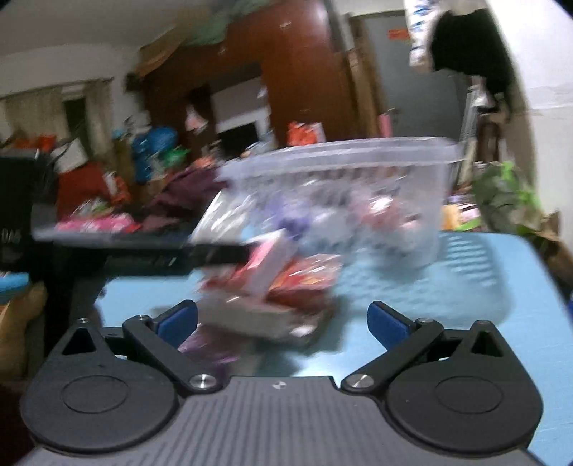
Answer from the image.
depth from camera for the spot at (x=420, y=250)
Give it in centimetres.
25
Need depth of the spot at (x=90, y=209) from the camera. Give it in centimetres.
242
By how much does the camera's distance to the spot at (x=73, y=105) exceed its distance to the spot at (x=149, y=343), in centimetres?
243
